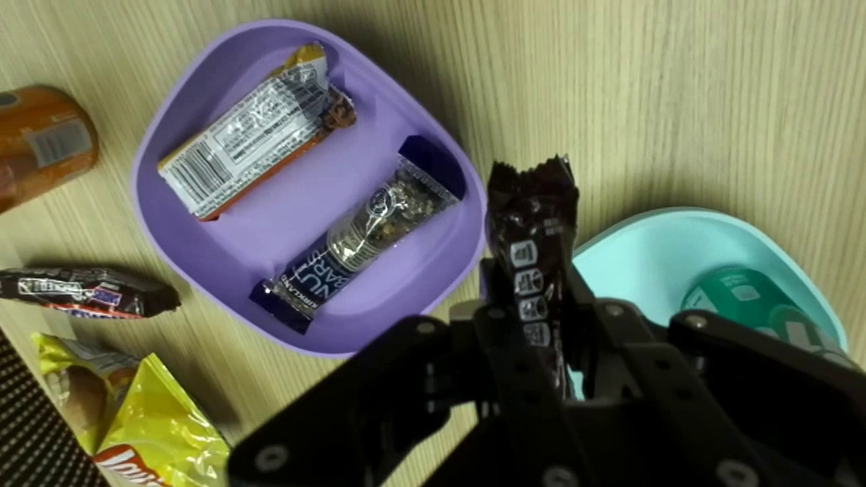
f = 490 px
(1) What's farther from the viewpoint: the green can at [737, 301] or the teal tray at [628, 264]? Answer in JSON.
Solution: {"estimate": "teal tray"}
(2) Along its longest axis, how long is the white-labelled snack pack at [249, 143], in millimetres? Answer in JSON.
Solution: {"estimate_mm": 109}
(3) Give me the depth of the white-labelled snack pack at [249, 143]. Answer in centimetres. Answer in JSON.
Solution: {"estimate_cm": 26.3}
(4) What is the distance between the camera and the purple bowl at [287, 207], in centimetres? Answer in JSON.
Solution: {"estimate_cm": 31.1}
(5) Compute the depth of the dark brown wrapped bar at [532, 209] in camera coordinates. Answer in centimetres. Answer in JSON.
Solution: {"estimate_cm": 14.5}
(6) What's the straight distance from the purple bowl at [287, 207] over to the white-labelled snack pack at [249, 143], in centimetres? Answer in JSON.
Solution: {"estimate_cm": 5.7}
